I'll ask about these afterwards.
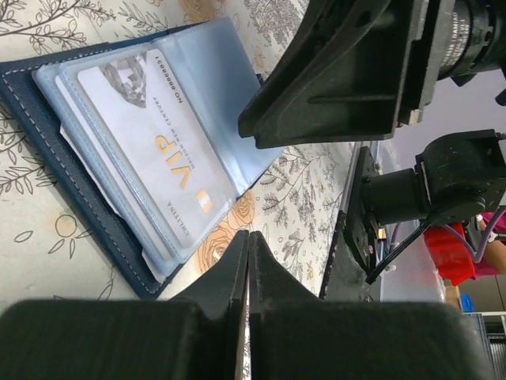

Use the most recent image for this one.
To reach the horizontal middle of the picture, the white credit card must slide right.
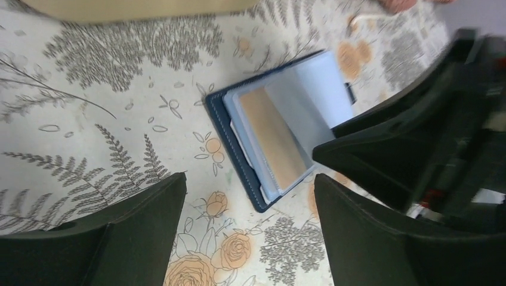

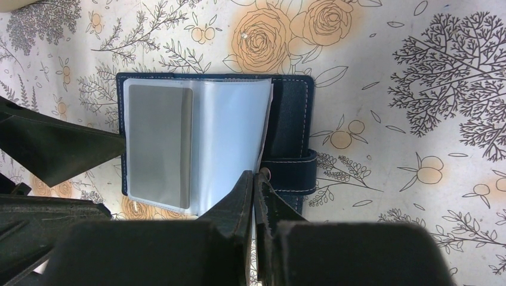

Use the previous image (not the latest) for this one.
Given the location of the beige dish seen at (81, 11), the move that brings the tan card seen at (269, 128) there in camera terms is 10.9 centimeters to the left, 6.0 centimeters up and 7.4 centimeters back.
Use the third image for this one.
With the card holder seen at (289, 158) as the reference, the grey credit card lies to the left in the picture.
